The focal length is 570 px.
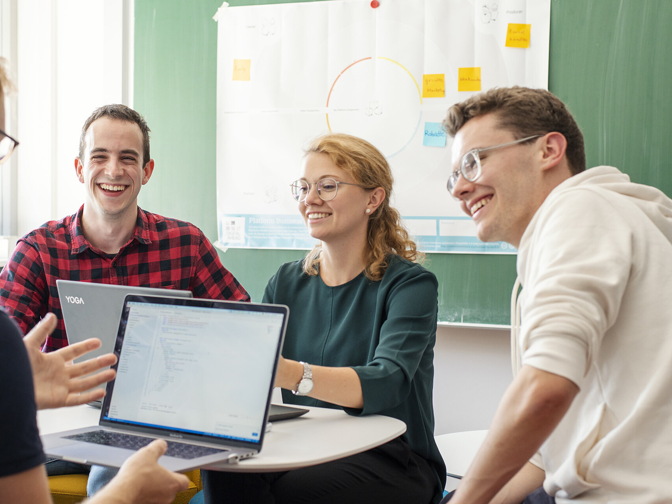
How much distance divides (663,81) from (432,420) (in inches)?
63.6

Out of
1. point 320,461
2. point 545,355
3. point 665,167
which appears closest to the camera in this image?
point 545,355

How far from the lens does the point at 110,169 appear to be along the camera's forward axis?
2.03 metres

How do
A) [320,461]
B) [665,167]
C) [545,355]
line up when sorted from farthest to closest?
[665,167]
[320,461]
[545,355]

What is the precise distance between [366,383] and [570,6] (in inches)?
72.0

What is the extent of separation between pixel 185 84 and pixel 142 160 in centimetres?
76

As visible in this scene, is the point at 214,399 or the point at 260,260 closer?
the point at 214,399

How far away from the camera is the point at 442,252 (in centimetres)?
248

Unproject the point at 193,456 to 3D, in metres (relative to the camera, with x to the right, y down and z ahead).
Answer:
(-0.26, 0.38, 1.04)

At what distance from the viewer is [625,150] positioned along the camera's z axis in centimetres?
228

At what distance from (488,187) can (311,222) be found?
0.72m

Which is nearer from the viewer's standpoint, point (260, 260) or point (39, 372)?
point (39, 372)

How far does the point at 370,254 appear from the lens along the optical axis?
1816 mm

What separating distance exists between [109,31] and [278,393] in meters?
2.01

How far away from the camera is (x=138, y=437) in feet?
3.76

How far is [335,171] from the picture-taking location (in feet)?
6.07

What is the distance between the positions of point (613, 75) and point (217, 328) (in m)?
1.95

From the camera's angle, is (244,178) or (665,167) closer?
(665,167)

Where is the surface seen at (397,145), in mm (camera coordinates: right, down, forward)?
(270, -468, 2493)

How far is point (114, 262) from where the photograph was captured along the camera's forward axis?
6.53ft

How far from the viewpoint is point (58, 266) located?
192cm

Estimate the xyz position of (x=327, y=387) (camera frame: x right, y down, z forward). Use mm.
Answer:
(-19, 316, 1326)

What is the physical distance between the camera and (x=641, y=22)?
2230 mm
